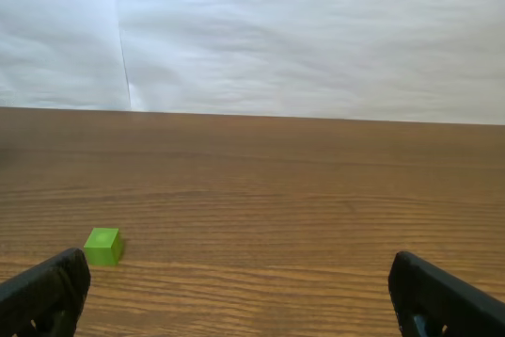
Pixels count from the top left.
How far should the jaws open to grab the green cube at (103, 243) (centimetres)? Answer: 3.6 centimetres
